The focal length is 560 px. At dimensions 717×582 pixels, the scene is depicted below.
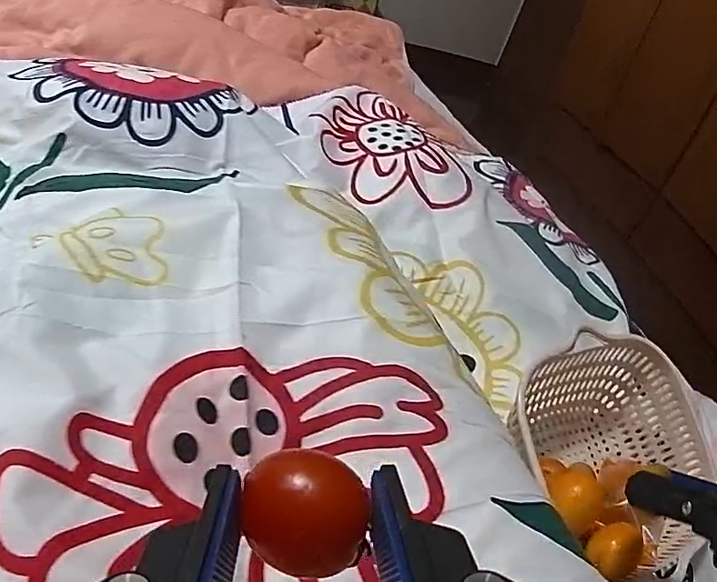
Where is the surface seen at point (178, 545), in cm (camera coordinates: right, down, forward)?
(-3.1, 4.4, 8.7)

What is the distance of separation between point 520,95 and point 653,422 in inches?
122.41

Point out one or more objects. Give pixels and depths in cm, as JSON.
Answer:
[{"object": "tomato", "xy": [303, 511], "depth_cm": 10.9}]

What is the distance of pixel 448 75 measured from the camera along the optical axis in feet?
11.20

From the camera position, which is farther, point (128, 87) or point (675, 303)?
point (675, 303)

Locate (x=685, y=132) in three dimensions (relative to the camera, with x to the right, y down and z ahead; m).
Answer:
(1.173, -0.586, 1.703)

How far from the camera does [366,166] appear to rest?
56.9 centimetres

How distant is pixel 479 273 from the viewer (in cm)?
49.4

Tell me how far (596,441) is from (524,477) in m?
0.19

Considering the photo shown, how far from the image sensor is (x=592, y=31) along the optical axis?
202.9 centimetres

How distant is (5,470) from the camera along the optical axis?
0.17 m

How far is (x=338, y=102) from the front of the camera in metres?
0.62

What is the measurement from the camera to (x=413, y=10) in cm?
299.0

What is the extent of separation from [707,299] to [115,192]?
1912 mm

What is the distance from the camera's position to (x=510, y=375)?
0.43 metres

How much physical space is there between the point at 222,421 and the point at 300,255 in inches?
4.62

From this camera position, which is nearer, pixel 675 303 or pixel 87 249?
pixel 87 249

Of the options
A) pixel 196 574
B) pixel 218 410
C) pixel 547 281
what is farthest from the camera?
pixel 547 281
